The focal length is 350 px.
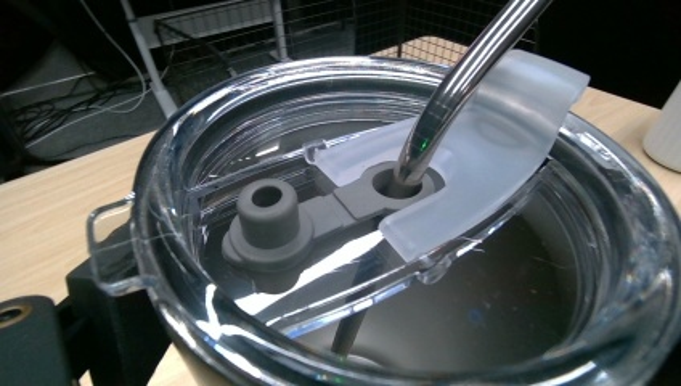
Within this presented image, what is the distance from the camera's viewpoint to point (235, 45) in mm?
2333

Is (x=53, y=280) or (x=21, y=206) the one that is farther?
(x=21, y=206)

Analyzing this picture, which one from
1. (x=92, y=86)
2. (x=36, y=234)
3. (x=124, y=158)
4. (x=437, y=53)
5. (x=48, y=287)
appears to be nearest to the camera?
(x=48, y=287)

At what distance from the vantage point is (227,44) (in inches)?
90.25

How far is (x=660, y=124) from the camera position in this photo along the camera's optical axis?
396 millimetres

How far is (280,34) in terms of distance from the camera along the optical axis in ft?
6.894

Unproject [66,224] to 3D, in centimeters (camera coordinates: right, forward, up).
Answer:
(-28.0, 35.3, -3.2)

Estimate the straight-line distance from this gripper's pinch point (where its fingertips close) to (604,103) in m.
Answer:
0.552

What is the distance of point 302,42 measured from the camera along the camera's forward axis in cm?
234.1

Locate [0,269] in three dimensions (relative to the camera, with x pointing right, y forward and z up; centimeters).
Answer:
(-30.8, 31.4, -6.9)

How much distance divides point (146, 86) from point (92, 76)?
341mm

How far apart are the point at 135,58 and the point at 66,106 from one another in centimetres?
45.1

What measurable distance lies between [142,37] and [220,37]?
57.4 centimetres

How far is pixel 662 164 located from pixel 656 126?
0.045 m

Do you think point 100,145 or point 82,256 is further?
point 100,145

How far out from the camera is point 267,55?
229.9 cm

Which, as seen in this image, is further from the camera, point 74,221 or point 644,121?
point 644,121

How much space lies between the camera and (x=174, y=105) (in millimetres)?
1803

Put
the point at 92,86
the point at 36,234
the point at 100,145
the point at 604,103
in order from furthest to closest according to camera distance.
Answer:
the point at 92,86
the point at 100,145
the point at 604,103
the point at 36,234

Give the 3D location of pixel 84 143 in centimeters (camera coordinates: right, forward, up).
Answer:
(-118.8, 160.2, 22.9)

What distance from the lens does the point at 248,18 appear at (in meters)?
2.014

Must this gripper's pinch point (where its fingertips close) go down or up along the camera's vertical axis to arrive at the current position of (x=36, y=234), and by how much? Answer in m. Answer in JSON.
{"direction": "down", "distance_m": 0.033}

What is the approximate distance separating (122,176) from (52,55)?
2.092 metres

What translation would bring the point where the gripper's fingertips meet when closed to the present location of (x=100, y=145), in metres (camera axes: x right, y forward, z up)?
(-1.115, 1.479, 0.227)

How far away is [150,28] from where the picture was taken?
5.748ft

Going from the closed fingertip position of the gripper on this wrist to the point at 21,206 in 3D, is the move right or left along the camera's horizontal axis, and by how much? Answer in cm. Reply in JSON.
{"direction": "left", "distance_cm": 35.5}

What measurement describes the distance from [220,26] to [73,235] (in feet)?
6.352
